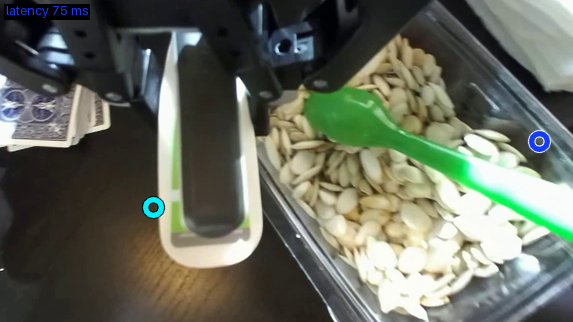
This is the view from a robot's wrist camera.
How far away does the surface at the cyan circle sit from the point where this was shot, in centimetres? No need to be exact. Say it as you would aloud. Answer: Twenty-seven centimetres.
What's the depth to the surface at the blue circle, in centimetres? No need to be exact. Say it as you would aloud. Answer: Nineteen centimetres.
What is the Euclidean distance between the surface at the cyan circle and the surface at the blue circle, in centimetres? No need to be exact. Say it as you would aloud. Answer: Twenty-four centimetres.
